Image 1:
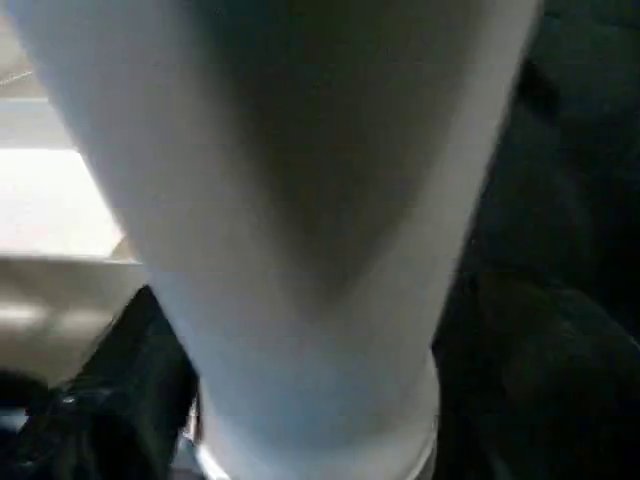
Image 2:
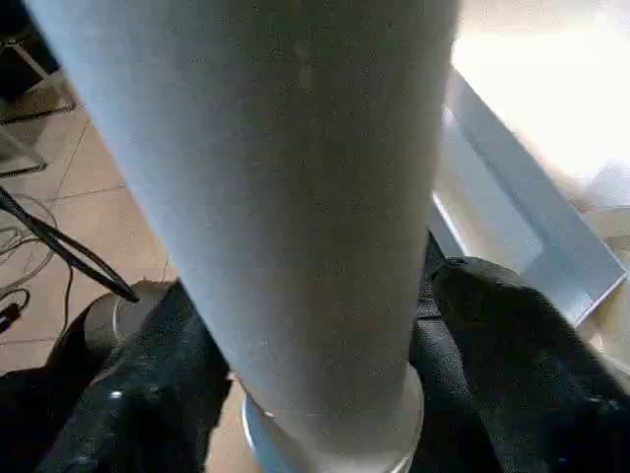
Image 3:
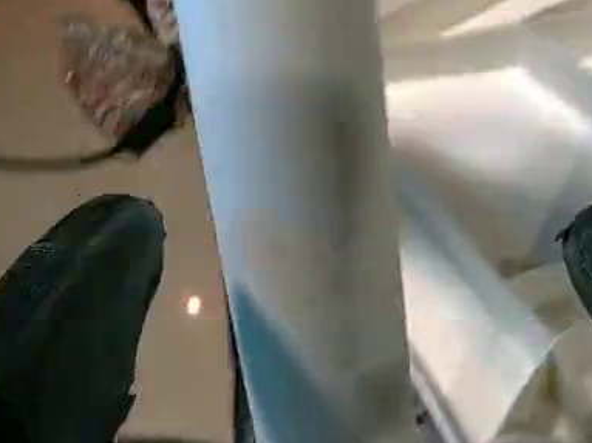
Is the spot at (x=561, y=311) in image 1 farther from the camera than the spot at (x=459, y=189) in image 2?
No.
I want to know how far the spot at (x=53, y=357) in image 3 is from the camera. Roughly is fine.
About 7cm.
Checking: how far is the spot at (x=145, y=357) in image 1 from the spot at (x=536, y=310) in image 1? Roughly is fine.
About 7cm.
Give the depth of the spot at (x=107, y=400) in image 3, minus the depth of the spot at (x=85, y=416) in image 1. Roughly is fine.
3cm.
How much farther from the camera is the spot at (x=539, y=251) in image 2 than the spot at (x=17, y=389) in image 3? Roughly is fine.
12cm.
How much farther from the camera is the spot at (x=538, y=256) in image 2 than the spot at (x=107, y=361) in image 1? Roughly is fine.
12cm.
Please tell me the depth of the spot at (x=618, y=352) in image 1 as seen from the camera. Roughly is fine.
About 6cm.
